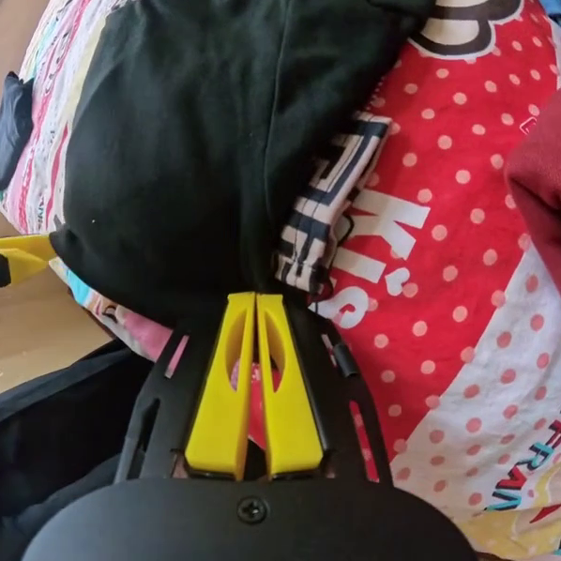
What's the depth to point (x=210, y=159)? around 5.0 inches
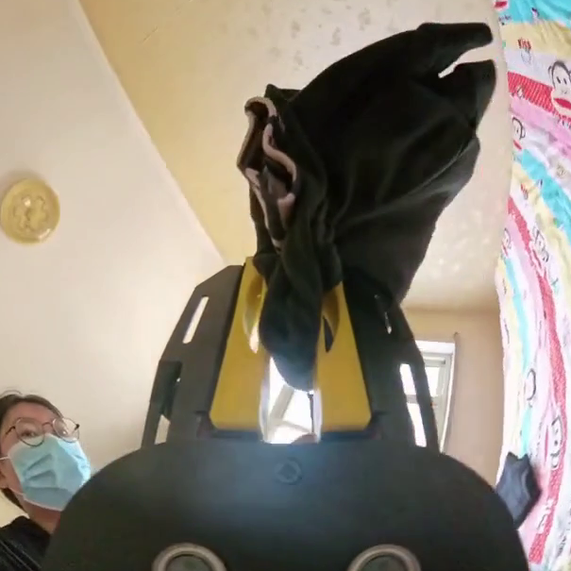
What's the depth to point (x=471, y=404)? around 52.0 inches
